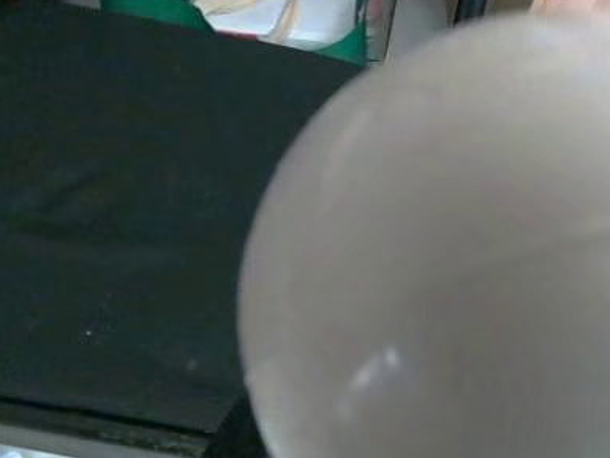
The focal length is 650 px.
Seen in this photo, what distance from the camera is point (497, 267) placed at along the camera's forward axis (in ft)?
0.214

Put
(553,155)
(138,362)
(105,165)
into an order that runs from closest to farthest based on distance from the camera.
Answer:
(553,155) → (138,362) → (105,165)

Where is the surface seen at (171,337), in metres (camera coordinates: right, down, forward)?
(-0.081, 0.067, 0.408)

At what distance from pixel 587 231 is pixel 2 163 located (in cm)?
49.5

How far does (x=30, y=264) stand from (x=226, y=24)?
0.536 meters

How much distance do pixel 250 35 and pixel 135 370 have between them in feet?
1.953

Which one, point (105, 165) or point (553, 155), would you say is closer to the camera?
point (553, 155)

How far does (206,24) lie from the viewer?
0.865 meters

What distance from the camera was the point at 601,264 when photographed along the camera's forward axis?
6.5cm

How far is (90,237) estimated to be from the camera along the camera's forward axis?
45.5 centimetres

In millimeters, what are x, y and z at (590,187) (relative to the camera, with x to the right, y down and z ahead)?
(32, -5, 70)

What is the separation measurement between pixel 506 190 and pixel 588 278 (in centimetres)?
1.3

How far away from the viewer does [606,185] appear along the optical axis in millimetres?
70

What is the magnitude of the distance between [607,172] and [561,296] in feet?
0.057

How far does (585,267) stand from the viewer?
0.064 metres

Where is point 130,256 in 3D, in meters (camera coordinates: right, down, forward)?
(-0.115, 0.019, 0.446)

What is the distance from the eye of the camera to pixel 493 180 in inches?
2.78

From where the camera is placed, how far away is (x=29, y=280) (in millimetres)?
431

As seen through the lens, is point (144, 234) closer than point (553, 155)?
No

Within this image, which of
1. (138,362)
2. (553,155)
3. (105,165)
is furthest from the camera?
(105,165)

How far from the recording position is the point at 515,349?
0.066 m
